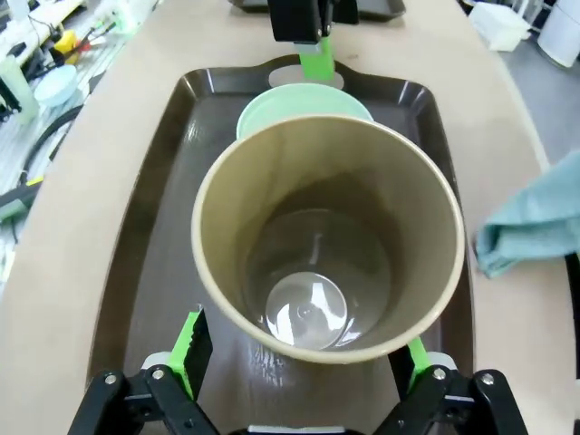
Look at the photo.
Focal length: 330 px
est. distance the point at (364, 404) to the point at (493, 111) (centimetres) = 37.1
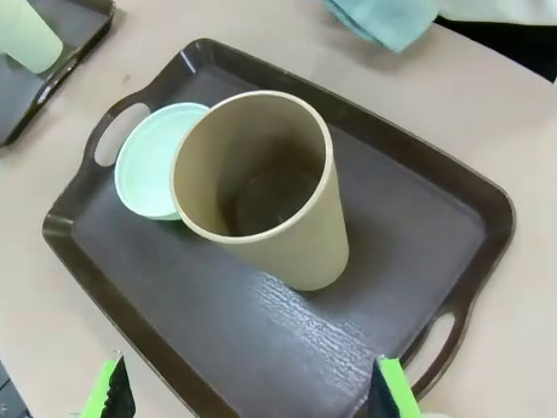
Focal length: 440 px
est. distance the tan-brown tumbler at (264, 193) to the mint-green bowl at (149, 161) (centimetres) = 13.7
